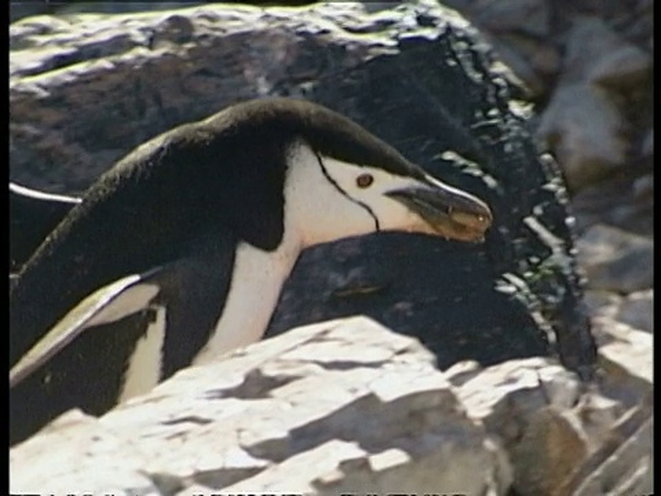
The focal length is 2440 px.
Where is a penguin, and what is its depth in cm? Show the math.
Pixel: (204, 247)
Opposite edges: (10, 354), (390, 148)
Span in pixels = √((390 − 10)² + (354 − 148)²) = 432 px
Actual span ≈ 26.0 cm
Depth = focal length × actual span / span in pixels = 2440 × 26.0 / 432 = 146.9 cm
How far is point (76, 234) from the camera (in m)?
1.450
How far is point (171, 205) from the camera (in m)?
1.465
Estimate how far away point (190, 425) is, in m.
1.395
